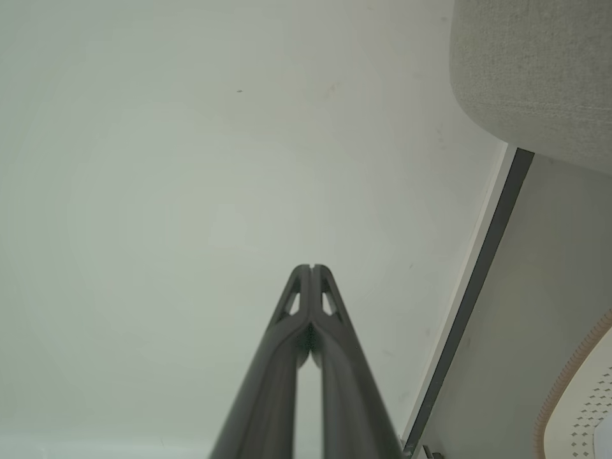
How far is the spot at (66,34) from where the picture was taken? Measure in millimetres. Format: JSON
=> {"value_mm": 524}
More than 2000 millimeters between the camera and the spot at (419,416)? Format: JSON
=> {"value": false}
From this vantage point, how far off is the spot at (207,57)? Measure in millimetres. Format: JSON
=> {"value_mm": 551}
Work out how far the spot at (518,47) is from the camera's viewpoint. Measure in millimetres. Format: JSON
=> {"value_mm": 229}
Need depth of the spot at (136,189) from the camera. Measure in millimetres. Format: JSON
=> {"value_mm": 632}
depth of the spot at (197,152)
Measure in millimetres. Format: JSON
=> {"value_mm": 611}
